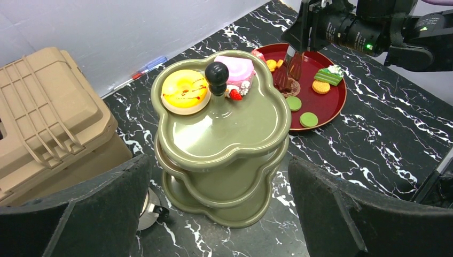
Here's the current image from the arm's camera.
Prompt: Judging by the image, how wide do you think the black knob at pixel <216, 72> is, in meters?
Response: 0.025 meters

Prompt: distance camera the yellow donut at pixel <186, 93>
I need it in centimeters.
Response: 31.2 centimeters

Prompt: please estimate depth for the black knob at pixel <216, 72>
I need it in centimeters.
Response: 26.6 centimeters

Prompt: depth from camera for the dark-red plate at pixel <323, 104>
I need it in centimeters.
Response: 61.7 centimeters

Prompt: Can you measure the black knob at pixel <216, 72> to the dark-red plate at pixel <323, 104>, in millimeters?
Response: 448 millimeters

